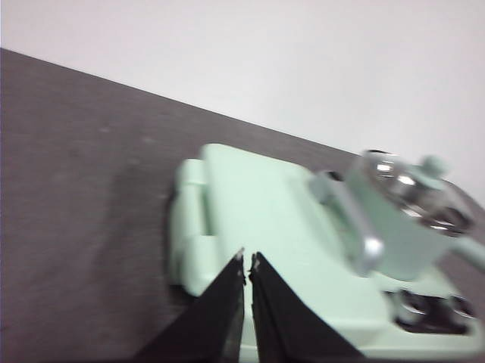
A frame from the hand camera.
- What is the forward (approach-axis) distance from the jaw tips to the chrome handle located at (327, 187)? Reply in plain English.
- 26.2 cm or so.
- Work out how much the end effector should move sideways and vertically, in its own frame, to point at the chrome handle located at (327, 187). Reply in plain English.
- The gripper should go 9.0 cm right and 7.3 cm down.
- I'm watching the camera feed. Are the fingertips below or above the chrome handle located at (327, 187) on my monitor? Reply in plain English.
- In the image, the fingertips are below the chrome handle located at (327, 187).
